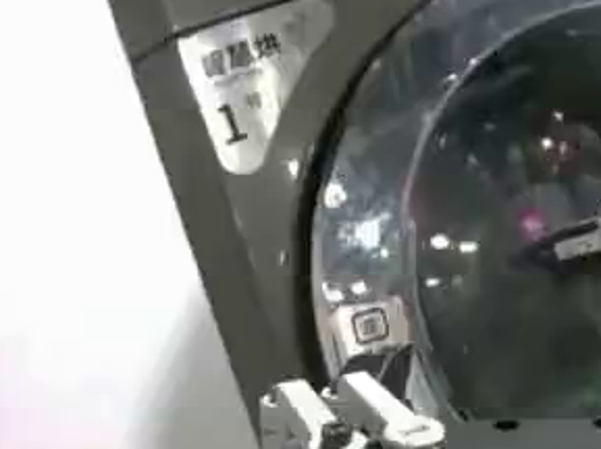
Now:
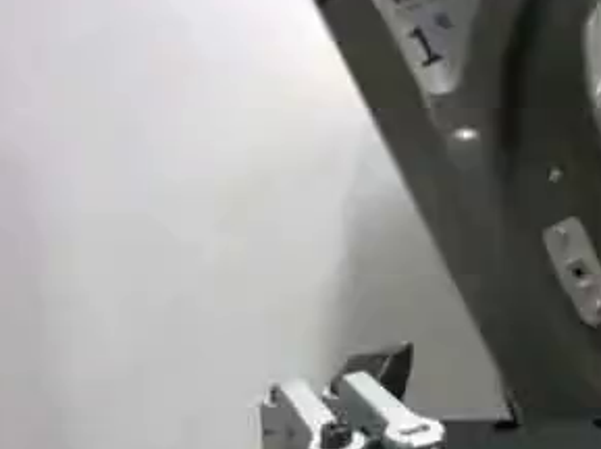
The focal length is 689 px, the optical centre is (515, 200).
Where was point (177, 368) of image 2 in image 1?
out of view
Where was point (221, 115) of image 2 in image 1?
[71, 158]
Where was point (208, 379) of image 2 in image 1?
[1, 447]
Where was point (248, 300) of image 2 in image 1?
[65, 361]
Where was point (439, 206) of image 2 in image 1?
[225, 290]
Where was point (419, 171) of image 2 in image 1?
[209, 250]
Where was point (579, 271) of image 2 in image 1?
hidden
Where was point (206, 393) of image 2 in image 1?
out of view
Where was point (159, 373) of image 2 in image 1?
out of view
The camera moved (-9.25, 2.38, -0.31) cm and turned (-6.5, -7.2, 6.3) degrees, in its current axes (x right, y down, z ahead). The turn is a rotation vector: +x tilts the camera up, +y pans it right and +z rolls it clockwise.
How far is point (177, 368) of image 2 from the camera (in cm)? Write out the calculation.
Match in image 1: out of view, so can't triangulate
Depth by eye ≈ 131.3 cm
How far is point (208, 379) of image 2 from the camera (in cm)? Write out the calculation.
Match in image 1: (1, 447)
Lens distortion: too large to triangulate
Depth by eye ≈ 131.4 cm
